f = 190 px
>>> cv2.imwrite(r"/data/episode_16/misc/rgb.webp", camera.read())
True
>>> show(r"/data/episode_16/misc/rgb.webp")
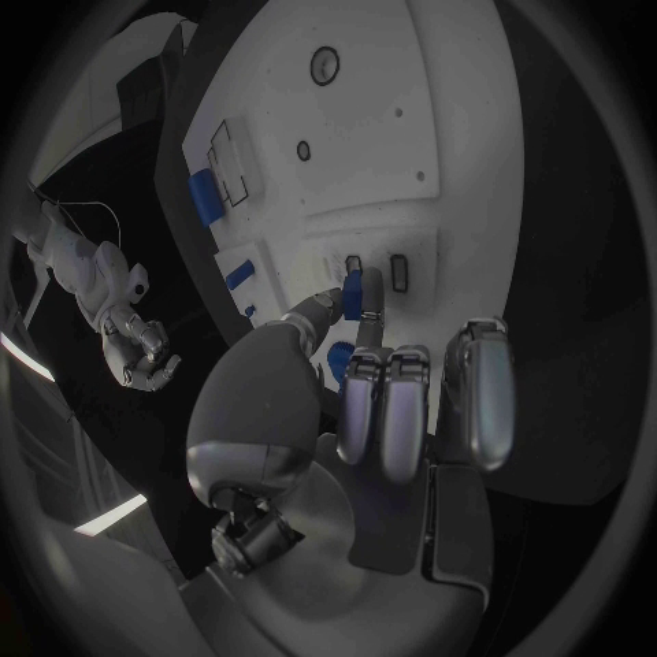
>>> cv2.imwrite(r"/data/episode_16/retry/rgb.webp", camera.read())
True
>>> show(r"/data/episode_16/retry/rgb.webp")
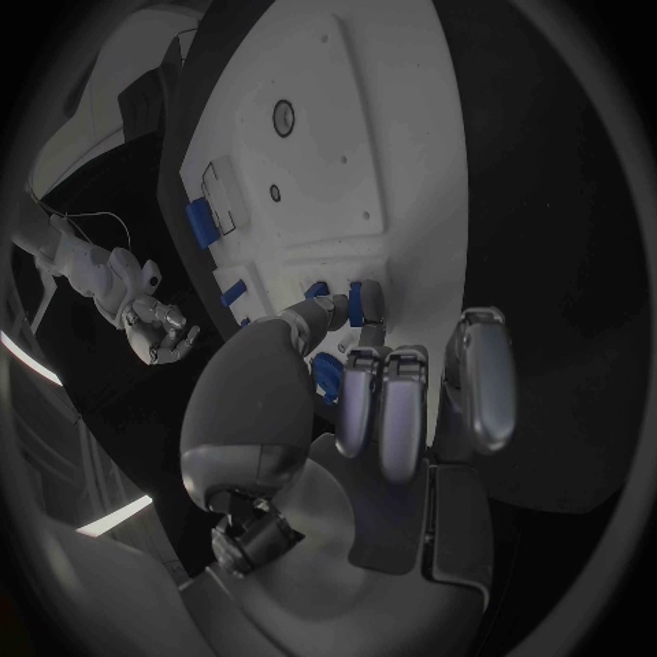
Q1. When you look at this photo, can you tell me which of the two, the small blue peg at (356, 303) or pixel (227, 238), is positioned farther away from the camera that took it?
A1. That would be pixel (227, 238).

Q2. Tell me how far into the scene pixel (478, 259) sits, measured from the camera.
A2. The camera is 9.1 cm from pixel (478, 259).

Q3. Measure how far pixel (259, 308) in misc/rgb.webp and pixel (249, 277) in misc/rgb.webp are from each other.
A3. Somewhere around 4.8 cm.

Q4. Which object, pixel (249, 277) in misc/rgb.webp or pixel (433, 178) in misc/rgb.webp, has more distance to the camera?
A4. Pixel (249, 277) in misc/rgb.webp, it's more distant.

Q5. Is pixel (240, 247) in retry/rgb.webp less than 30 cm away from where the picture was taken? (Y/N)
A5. Y

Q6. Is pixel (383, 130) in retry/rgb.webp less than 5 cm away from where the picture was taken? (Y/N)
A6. N

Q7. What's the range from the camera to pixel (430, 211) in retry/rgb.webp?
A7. Maybe 9.1 cm.

